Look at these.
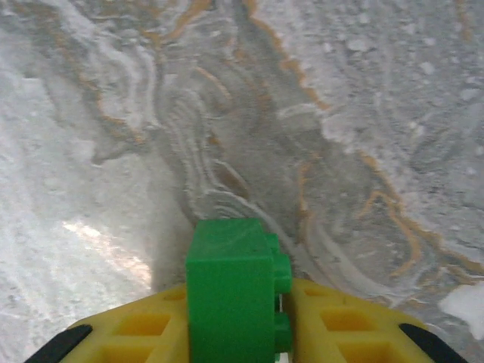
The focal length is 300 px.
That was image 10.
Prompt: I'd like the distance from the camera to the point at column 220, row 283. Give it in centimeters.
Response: 6.6

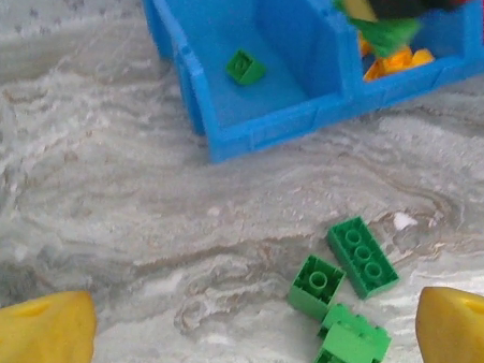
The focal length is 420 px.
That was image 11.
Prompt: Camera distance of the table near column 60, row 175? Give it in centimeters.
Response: 43.2

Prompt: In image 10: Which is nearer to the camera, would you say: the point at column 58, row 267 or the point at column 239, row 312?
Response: point at column 239, row 312

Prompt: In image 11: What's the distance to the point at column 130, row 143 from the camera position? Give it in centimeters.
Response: 45.4

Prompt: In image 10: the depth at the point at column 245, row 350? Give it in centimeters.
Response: 6.8

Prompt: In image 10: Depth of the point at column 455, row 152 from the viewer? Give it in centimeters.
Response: 9.3

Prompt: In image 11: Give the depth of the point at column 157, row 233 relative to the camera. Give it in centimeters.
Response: 39.5

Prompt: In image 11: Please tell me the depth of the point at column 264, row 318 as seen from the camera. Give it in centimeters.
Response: 35.1

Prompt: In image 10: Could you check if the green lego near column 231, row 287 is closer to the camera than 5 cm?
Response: no

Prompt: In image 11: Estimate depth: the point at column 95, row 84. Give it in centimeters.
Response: 50.6

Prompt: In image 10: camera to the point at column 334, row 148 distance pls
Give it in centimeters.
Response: 9.2

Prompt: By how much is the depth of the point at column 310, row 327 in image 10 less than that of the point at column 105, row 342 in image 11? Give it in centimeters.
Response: 27.9

